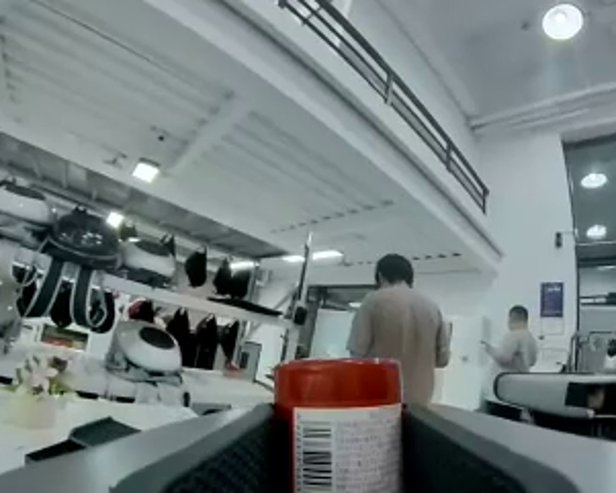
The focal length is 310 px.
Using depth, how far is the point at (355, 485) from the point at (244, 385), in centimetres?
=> 181.2 centimetres
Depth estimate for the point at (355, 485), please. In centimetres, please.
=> 8.9 centimetres
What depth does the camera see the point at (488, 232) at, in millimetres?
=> 3426 millimetres
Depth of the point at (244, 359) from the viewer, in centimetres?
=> 244.1 centimetres
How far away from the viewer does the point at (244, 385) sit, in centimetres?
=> 170.4 centimetres
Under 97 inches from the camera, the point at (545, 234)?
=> No
